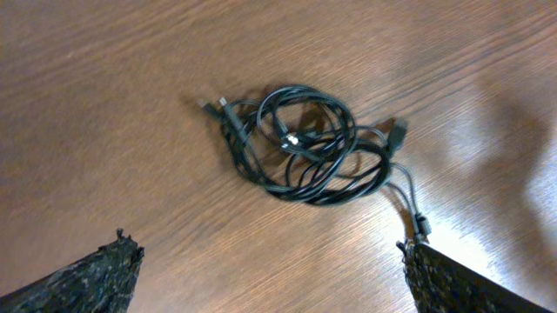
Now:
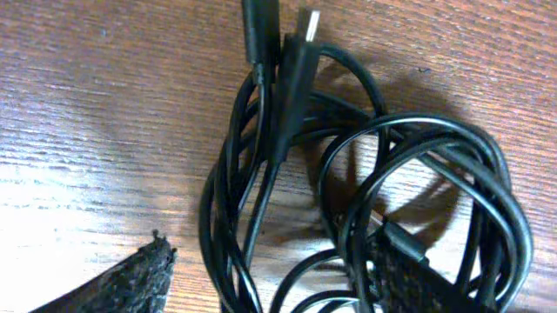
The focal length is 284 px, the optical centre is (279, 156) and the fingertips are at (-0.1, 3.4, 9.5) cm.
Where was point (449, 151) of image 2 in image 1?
[295, 95]
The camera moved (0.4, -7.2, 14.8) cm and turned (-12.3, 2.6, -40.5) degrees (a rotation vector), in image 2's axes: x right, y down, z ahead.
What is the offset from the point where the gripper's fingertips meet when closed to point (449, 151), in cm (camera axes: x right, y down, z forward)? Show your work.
Match in image 1: (295, 95)
Lens distortion: small
With the camera's turn undone = (295, 95) rotated by (12.3, -2.6, 40.5) degrees = (343, 56)
Parallax in x = 343 - 449 = -106 px
Pixels from centre = 343 - 279 = 64 px
Depth = (focal length · move right - pixels from centre · move ahead) / parallax = (284 · 0.4 - 64 · 14.8) / (-106) = (113.6 - 947.2) / (-106) = -833.6 / (-106) = 7.9 cm
Right of the camera = (x - centre x) · depth / focal length = (449 - 279) · 7.9 / 284 = 4.7 cm
Down from the camera = (y - centre y) · depth / focal length = (151 - 156) · 7.9 / 284 = -0.1 cm
Offset = (right, down, depth) - fingertips = (4.7, -0.1, 7.9) - (-0.1, 3.4, 9.5) = (4.8, -3.5, -1.6) cm
If I closed now, would that point be between the fingertips? no
